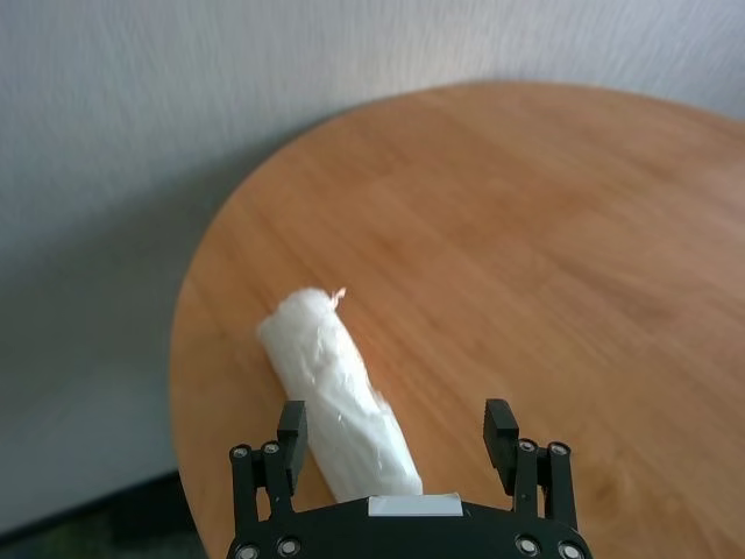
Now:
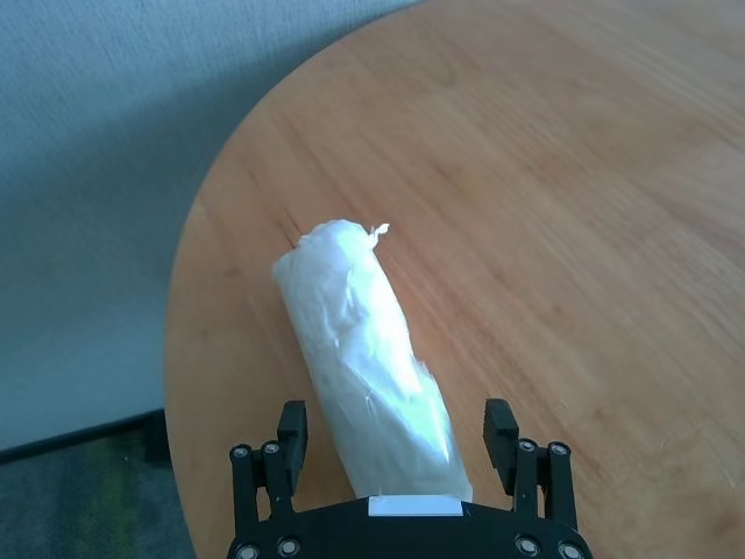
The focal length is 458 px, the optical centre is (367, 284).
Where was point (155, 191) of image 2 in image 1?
[131, 270]
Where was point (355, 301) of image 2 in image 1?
[325, 348]
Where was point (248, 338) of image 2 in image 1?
[239, 387]
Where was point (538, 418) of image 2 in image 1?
[469, 428]
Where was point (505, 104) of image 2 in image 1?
[430, 187]
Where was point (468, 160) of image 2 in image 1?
[404, 233]
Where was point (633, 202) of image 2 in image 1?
[531, 259]
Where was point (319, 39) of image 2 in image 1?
[276, 138]
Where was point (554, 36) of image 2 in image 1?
[465, 132]
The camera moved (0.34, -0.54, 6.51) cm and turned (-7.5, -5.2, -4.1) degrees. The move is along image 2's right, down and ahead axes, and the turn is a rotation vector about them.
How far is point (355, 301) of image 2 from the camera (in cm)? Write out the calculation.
Match in image 1: (325, 348)
Lens distortion: small
Without the rotation = (325, 348) rotated by (7.5, 5.2, 4.1) degrees = (365, 286)
Shift in y = 286 - 301 = -15 px
Pixels from centre = 286 - 284 = 2 px
Depth = (focal length · move down - pixels from centre · move ahead) / shift = (458 · (-0.54) - 2 · 6.51) / (-15) = (-247.32 - 13.02) / (-15) = -260.34 / (-15) = 17.4 cm
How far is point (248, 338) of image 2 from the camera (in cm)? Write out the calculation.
Match in image 1: (239, 387)
Lens distortion: small
Without the rotation = (239, 387) rotated by (7.5, 5.2, 4.1) degrees = (280, 316)
Shift in x = 280 - 248 = 32 px
Pixels from centre = 280 - 367 = -87 px
Depth = (focal length · move right - pixels from centre · move ahead) / shift = (458 · 0.34 - (-87) · 6.51) / 32 = (155.72 - (-566.37)) / 32 = 722.09 / 32 = 22.6 cm
